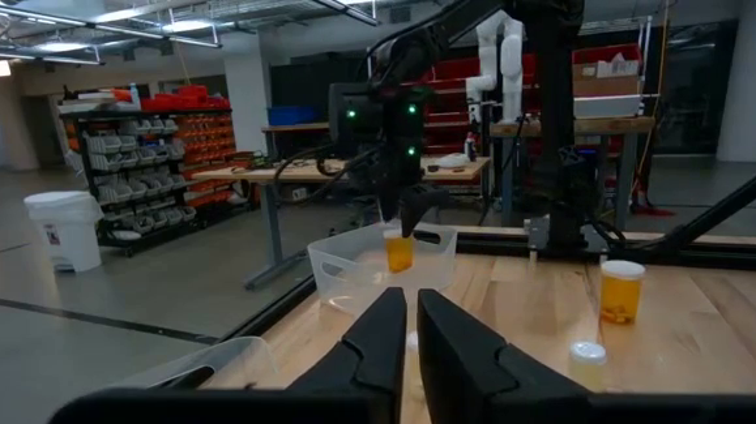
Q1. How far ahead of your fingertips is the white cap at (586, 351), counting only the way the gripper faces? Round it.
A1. 0.19 metres

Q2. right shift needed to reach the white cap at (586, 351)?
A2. yep

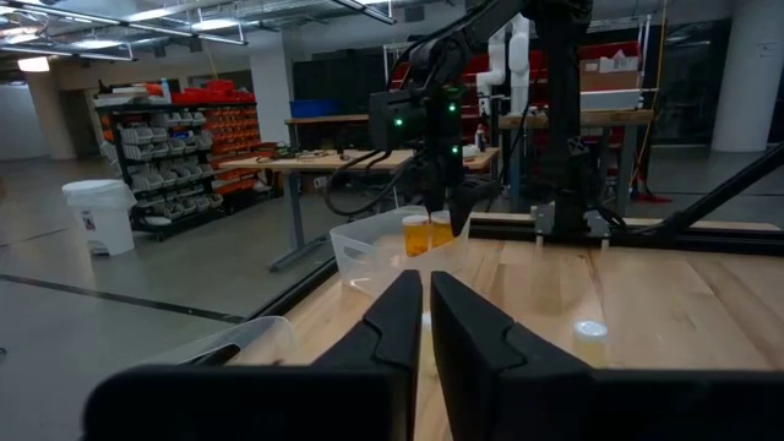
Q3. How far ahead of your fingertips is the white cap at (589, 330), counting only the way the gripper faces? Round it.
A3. 0.19 metres

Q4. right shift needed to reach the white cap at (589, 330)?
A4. yep

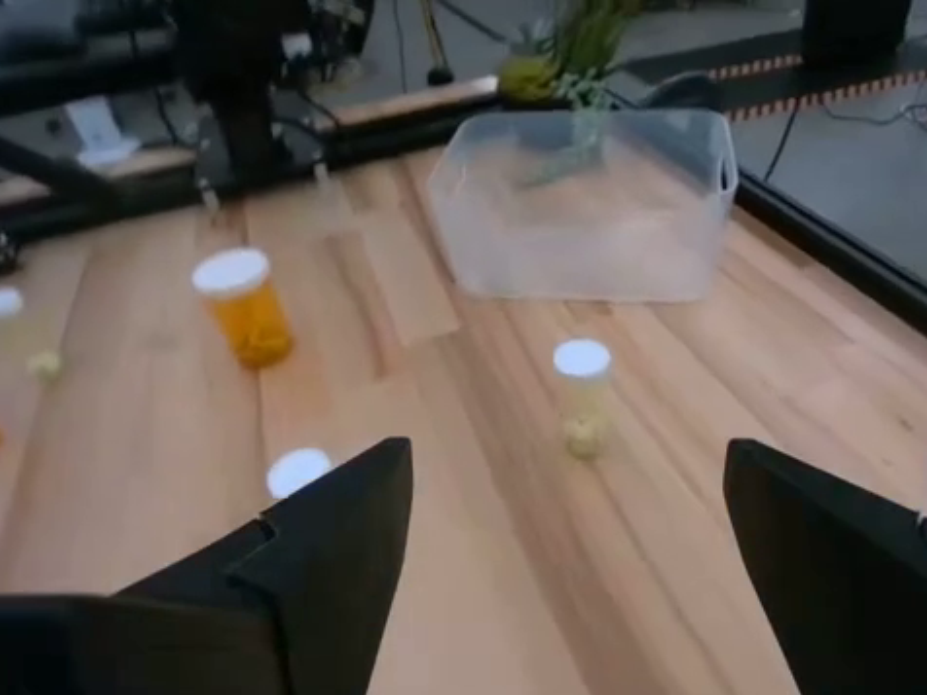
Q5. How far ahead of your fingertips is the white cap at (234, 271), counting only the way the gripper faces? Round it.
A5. 0.28 metres

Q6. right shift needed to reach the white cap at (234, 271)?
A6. nope

